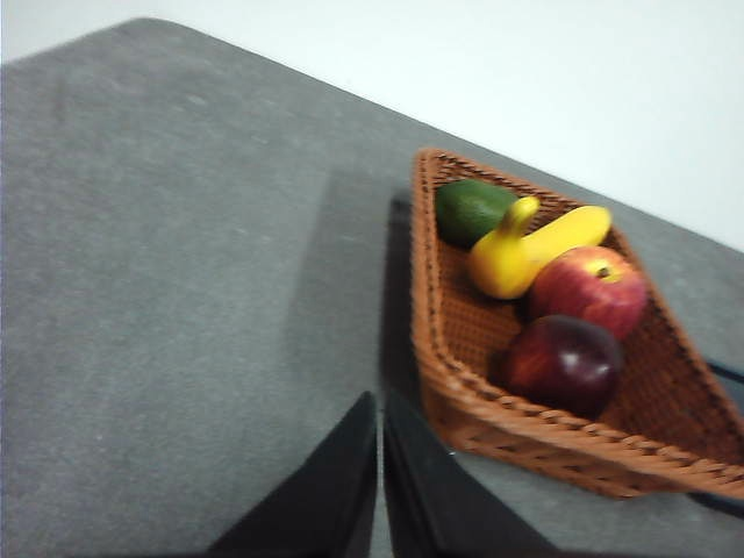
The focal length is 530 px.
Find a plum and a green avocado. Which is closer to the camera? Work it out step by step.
Plum: at (564, 364), depth ≈ 28.3 cm
Green avocado: at (471, 209), depth ≈ 42.3 cm
Compare the depths: 28.3 < 42.3
Answer: plum
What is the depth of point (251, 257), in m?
0.350
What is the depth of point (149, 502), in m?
0.207
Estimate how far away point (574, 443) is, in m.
0.246
